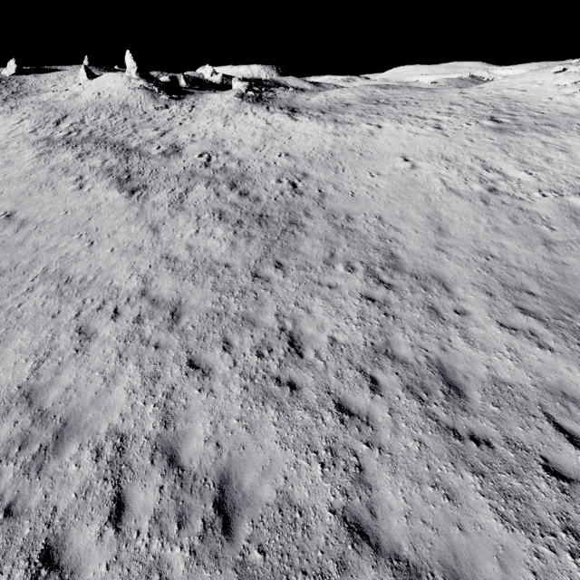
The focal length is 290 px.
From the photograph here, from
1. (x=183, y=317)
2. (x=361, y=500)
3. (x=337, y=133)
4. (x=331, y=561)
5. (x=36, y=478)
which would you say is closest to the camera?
(x=331, y=561)

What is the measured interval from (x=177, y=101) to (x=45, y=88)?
2934 cm

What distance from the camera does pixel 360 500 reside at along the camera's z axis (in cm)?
534

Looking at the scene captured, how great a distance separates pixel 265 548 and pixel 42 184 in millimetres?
22879

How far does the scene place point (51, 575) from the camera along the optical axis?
466 centimetres

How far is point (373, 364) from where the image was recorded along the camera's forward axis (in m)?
7.74

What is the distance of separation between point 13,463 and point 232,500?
15.5ft

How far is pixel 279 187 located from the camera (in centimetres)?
1667

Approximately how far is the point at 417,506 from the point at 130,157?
25404mm

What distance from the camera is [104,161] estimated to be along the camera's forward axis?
68.2 feet

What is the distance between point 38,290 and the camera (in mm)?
10586

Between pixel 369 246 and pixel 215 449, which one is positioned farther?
pixel 369 246

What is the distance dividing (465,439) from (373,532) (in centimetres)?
275

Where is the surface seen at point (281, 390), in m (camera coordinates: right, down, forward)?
(-0.21, 2.48, 7.18)

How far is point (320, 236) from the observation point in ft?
42.1

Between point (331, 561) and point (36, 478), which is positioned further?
point (36, 478)

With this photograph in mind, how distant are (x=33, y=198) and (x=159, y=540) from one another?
19695mm

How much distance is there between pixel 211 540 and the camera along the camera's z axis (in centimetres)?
494

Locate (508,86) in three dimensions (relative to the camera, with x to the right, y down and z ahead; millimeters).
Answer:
(22735, -21135, 30125)

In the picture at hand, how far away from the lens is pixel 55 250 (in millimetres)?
12594

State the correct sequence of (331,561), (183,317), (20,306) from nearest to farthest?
(331,561), (183,317), (20,306)

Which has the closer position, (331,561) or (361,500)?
(331,561)

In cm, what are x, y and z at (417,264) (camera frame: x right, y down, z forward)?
(491, -100, 1118)
